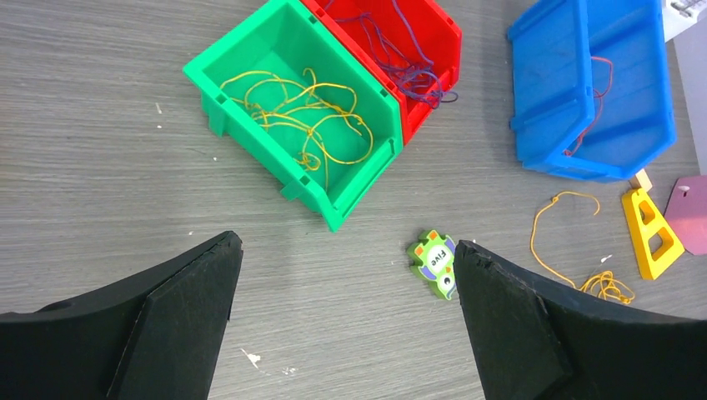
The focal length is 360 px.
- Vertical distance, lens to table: 35.5 cm.
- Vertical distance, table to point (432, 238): 1.8 cm.
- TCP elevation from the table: 21.4 cm.
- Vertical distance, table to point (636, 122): 7.8 cm.
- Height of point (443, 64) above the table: 4.0 cm.
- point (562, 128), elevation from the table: 7.8 cm.
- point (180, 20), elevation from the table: 0.0 cm.
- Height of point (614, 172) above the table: 5.5 cm.
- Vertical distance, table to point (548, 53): 6.3 cm.
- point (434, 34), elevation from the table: 6.0 cm.
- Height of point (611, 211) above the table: 0.0 cm.
